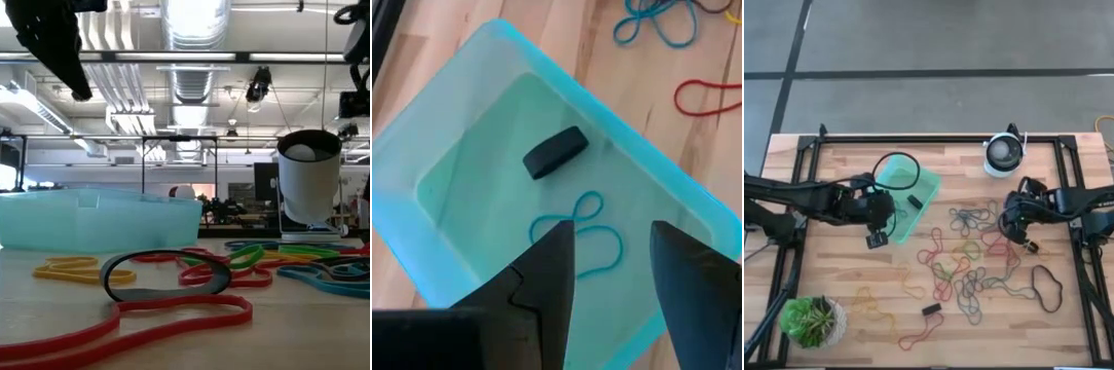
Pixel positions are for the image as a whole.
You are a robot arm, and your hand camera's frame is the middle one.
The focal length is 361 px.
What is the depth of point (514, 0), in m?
0.368
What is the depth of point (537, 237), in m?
0.304
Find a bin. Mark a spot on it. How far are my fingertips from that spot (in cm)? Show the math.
Where the fingertips would meet: pixel (614, 236), depth: about 11.0 cm
Bin: pixel (401, 153), depth: about 31.8 cm
Ahead = object depth - fingertip depth = 31.8 - 11.0 = 20.8 cm
Right of the fingertips: about -16.9 cm
Down from the fingertips: about -3.6 cm
Straight-line distance = sqrt(ahead^2 + right^2 + down^2) = sqrt(20.8^2 + (-16.9)^2 + (-3.6)^2) = 27.0 cm
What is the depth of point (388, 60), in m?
0.395
